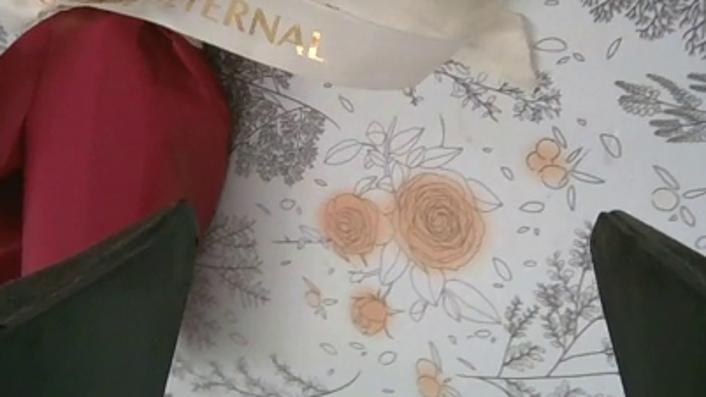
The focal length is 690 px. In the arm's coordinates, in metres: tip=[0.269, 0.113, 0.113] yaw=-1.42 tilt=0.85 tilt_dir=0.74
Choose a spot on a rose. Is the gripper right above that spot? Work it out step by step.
Rose: at (438, 220)
Spot straight below the gripper: (560, 140)
Offset right in the picture ≈ -0.046 m
Offset up in the picture ≈ -0.037 m
Picture right, in the arm's axes = (cos(yaw), sin(yaw)) = (cos(-1.42), sin(-1.42)) = (0.150, -0.989)
Picture up, in the arm's axes = (-sin(yaw), cos(yaw)) = (0.989, 0.150)
Move = offset right × picture right + offset up × picture up = -0.046 × (0.150, -0.989) + (-0.037) × (0.989, 0.150) = (-0.043, 0.040) m
Target = tip + move = (0.269, 0.113) + (-0.043, 0.040) = (0.226, 0.153) m
Length of the move = √((-0.043)² + 0.040²) = 0.059 m
Lined up (within 0.02 m)? 0.059 ≥ 0.02, so no
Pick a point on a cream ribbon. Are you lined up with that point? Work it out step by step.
Cream ribbon: at (320, 9)
Spot straight below the gripper: (560, 140)
Offset right in the picture ≈ -0.062 m
Offset up in the picture ≈ 0.044 m
Picture right, in the arm's axes = (cos(yaw), sin(yaw)) = (cos(-1.42), sin(-1.42)) = (0.150, -0.989)
Picture up, in the arm's axes = (-sin(yaw), cos(yaw)) = (0.989, 0.150)
Move = offset right × picture right + offset up × picture up = -0.062 × (0.150, -0.989) + 0.044 × (0.989, 0.150) = (0.034, 0.068) m
Target = tip + move = (0.269, 0.113) + (0.034, 0.068) = (0.303, 0.181) m
Length of the move = √(0.034² + 0.068²) = 0.076 m
Lined up (within 0.02 m)? 0.076 ≥ 0.02, so no
